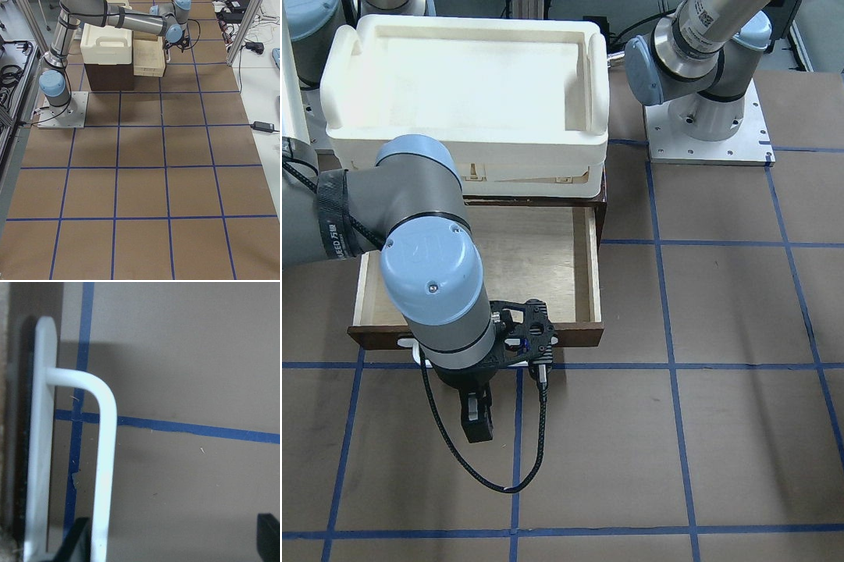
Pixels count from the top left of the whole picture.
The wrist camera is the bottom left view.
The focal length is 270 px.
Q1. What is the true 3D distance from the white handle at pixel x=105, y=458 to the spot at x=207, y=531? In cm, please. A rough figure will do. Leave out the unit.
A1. 17

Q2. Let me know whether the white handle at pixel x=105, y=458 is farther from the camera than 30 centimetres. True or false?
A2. False

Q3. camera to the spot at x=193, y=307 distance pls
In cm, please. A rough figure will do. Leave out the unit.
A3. 25

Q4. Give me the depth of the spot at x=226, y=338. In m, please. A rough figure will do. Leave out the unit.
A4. 0.25

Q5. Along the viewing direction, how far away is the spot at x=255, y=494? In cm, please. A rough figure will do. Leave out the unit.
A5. 26

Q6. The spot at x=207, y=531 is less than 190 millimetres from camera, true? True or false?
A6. False

